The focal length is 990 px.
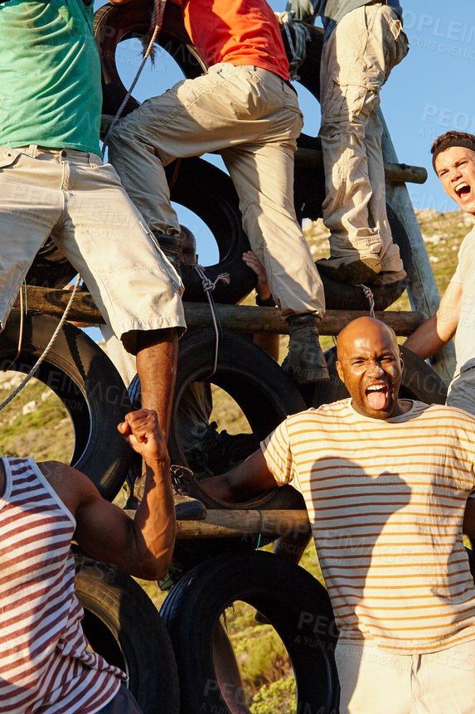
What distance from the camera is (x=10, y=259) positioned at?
380 centimetres

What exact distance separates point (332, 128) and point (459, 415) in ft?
7.94

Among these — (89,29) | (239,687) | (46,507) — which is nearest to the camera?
(46,507)

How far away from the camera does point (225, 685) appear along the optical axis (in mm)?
6238

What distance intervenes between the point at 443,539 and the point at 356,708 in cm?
67

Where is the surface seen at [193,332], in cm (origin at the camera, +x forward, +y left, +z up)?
(484, 22, 13)

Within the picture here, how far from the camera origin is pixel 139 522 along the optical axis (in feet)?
10.1

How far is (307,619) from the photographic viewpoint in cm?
443

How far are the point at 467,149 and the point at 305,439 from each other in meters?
1.90

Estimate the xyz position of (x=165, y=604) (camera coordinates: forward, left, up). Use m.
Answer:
(4.16, 0.30, -1.02)

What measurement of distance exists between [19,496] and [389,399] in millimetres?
1561

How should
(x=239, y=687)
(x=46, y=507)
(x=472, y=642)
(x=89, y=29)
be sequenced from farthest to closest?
(x=239, y=687)
(x=89, y=29)
(x=472, y=642)
(x=46, y=507)

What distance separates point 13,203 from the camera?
3.83 metres

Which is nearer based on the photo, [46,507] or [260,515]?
[46,507]

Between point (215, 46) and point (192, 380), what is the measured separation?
1.77 meters

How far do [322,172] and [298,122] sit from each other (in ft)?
2.65

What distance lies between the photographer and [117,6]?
5591 millimetres

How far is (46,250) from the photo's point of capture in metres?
4.46

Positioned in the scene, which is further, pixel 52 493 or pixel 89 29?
pixel 89 29

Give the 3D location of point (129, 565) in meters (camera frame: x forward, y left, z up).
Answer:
(3.07, 0.33, -0.64)

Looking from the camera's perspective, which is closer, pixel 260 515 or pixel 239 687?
pixel 260 515

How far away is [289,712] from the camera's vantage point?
1010 centimetres

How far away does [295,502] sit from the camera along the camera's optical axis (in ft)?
15.0
